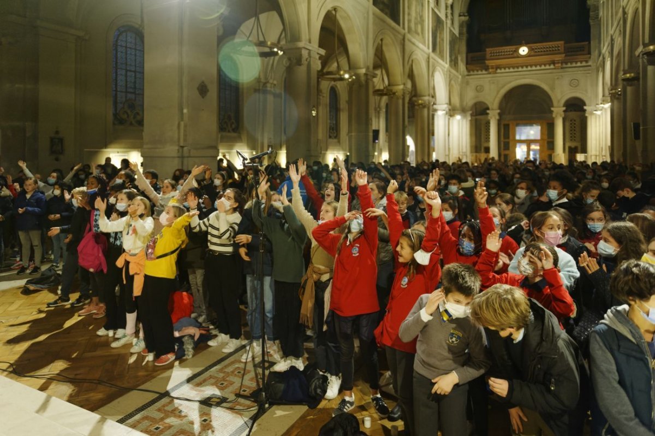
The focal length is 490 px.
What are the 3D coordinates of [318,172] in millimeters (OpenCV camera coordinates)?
(-217, -1087, 11766)

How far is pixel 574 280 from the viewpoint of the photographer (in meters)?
3.33

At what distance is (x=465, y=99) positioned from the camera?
33.3 m

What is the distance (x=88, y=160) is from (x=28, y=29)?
346 cm

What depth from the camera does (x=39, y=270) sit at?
8.34 m

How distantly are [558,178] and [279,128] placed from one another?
14682 mm

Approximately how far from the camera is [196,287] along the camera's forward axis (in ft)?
19.8

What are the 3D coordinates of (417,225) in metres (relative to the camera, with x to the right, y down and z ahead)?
(0.79, 0.06, 4.28)

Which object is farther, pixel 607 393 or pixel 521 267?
pixel 521 267

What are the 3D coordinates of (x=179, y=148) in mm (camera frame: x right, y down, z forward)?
(-2858, -1342, 9398)

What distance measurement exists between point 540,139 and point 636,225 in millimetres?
32817

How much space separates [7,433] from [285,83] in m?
18.9

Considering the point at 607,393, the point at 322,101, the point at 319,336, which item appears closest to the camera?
the point at 607,393

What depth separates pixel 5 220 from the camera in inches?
335

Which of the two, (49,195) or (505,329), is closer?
(505,329)

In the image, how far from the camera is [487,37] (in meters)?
35.2

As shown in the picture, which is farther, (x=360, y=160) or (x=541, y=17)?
(x=541, y=17)

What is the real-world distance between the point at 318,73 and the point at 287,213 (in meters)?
12.0

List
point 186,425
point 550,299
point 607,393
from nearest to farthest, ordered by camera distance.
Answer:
point 607,393 < point 550,299 < point 186,425

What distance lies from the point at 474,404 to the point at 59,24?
44.3 feet

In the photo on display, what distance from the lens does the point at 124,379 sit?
177 inches

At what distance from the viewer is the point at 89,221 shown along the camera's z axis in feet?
20.9

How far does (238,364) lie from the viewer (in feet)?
15.8
